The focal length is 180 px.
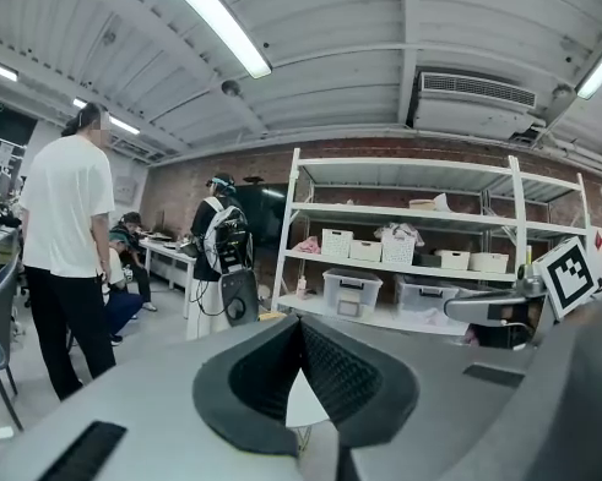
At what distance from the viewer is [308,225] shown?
2.154 meters

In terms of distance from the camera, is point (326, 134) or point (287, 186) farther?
point (326, 134)

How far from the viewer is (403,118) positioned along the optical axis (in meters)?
1.732

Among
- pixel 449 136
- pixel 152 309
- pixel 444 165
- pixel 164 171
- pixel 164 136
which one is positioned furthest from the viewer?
pixel 164 171

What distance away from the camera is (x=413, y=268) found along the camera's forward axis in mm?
1225

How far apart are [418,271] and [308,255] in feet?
2.816

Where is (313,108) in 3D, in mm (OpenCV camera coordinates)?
(166, -1758, 2104)

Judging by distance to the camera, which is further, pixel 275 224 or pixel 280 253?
pixel 275 224

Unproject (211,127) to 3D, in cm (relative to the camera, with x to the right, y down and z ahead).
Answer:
(-159.0, -197.8, 273.2)

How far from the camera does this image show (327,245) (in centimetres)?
151.6

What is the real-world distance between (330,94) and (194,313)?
262.1 centimetres

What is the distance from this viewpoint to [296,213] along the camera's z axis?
179.4 centimetres

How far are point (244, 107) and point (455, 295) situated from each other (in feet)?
10.093

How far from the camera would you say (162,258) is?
3136 millimetres

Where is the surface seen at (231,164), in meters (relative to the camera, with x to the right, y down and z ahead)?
(-1.147, -1.235, 2.759)

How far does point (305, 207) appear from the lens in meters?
1.548

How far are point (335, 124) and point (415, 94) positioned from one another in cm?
115.1

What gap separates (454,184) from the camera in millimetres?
1490

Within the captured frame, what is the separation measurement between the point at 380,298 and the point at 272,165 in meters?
2.171

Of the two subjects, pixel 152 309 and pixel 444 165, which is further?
pixel 152 309

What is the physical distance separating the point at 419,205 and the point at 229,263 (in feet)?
4.850

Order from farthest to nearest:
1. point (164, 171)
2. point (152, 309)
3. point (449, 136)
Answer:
point (164, 171), point (152, 309), point (449, 136)

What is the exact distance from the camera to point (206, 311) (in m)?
1.216
